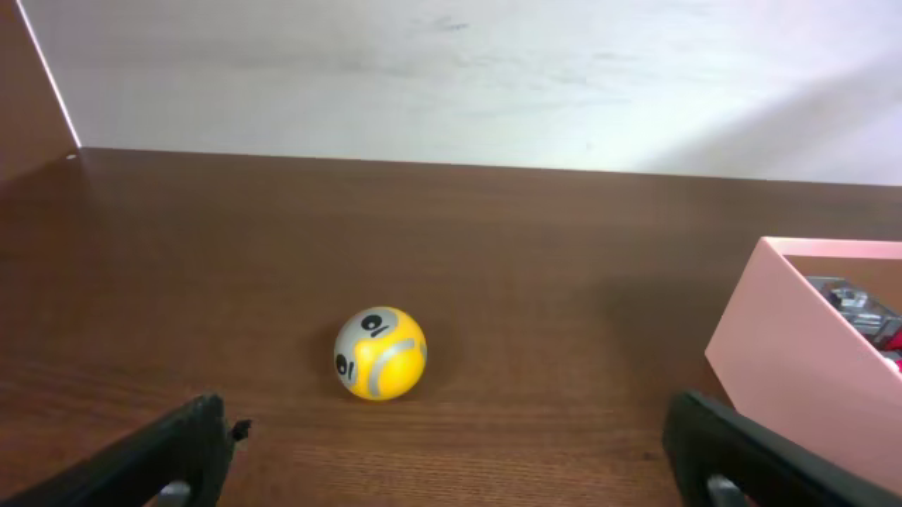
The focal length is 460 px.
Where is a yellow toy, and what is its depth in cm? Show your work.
Location: (381, 344)
Edge pixels: (380, 307), (380, 400)
Apparent span = 400 - 307 = 93 px
Real span ≈ 5.6 cm
Distance = focal length * real span / apparent span = 460 * 5.6 / 93 = 27.7 cm
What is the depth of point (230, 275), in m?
0.405
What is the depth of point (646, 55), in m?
0.537
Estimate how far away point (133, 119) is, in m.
0.616
